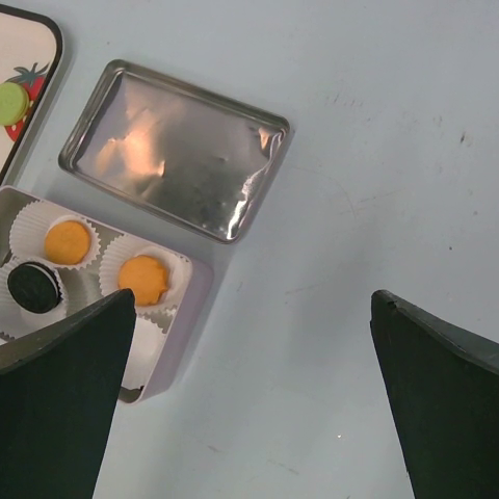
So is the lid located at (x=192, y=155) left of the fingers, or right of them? left
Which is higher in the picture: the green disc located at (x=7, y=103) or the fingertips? the green disc located at (x=7, y=103)
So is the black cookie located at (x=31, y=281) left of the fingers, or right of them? left
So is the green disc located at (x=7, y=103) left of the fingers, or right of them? left
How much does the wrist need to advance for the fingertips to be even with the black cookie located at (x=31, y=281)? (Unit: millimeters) 114
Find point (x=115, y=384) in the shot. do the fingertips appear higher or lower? higher
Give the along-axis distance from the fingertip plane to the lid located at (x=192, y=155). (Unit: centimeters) 21.2
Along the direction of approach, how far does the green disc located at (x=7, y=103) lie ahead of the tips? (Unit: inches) 11.2
